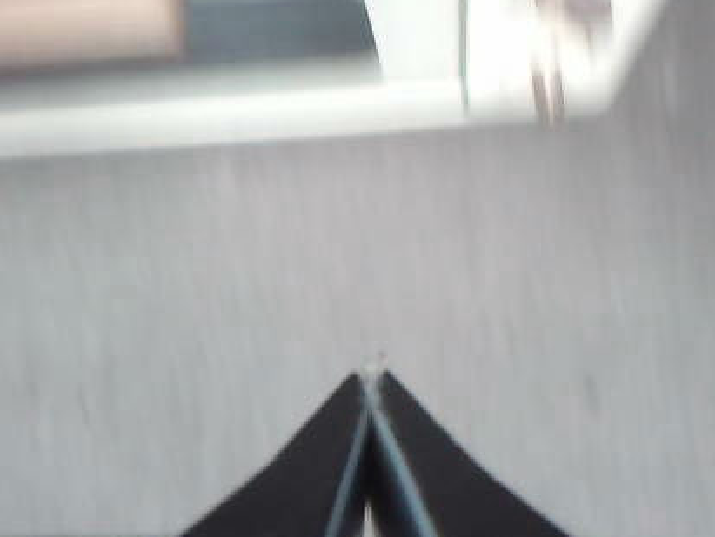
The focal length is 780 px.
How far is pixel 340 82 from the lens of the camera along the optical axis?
0.33 metres

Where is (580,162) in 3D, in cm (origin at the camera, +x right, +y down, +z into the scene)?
(11.0, -5.3, 38.4)

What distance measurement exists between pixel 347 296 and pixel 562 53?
15.9cm

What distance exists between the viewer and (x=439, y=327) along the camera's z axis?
0.38 meters

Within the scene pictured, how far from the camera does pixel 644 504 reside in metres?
0.36

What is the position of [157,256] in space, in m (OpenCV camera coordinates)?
(-0.102, -0.006, 0.404)

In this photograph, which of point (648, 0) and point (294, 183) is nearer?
point (648, 0)

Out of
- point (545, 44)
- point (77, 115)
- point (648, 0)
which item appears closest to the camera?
point (648, 0)

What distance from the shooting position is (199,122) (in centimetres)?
38.1

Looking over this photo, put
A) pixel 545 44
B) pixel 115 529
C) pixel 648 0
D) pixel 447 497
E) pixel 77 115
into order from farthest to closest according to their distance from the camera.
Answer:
pixel 115 529 → pixel 77 115 → pixel 545 44 → pixel 648 0 → pixel 447 497

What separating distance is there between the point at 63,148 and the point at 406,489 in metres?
0.37

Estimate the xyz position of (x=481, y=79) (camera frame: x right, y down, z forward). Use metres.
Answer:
(0.052, -0.080, 0.325)

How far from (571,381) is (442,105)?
14.5 centimetres

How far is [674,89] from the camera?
15.05 inches

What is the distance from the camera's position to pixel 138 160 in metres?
0.41

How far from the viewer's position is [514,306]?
38.1 centimetres

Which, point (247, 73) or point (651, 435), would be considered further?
point (651, 435)

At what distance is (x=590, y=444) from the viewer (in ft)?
1.21

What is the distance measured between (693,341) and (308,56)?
0.732 feet

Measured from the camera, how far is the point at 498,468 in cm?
37.3

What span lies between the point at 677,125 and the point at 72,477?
34.5 centimetres

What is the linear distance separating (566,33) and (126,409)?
0.895 ft

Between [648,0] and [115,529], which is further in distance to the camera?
[115,529]
